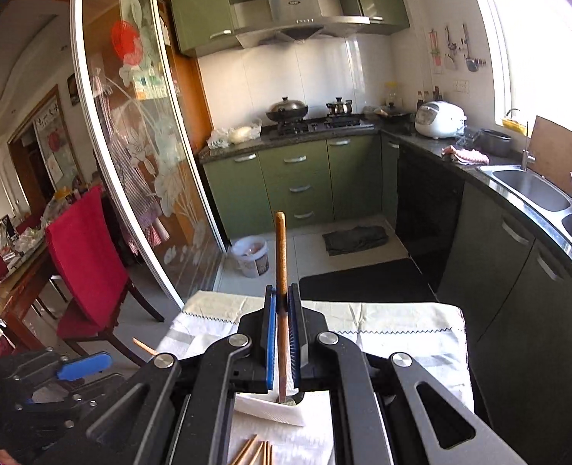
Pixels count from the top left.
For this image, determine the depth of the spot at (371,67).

163.8 centimeters

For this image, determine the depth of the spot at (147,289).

167.1 centimeters

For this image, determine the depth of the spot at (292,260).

171.3 centimeters

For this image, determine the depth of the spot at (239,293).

150.8 centimeters

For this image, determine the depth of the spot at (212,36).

117.5 centimeters

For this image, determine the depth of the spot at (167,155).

112.8 centimeters

